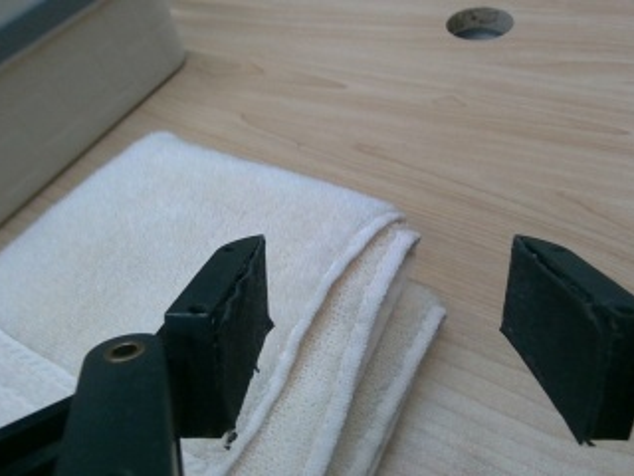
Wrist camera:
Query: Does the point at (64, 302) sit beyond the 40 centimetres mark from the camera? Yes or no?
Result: No
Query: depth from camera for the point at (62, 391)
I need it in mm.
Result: 149
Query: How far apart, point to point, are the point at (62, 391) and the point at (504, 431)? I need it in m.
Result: 0.153
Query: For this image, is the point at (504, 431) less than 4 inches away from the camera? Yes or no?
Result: No
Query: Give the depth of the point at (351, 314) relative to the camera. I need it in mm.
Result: 141
